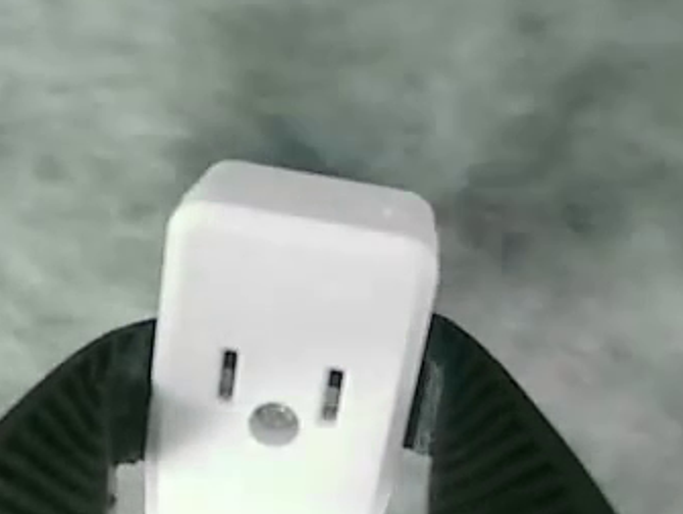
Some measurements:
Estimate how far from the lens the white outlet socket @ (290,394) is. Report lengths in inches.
4.3 in.
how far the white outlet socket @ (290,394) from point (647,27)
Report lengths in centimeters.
6.1 cm.
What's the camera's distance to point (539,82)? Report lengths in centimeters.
11.3 cm.
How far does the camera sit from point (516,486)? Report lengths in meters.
0.096 m.
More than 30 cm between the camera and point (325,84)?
No.
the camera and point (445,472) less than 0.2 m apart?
Yes.
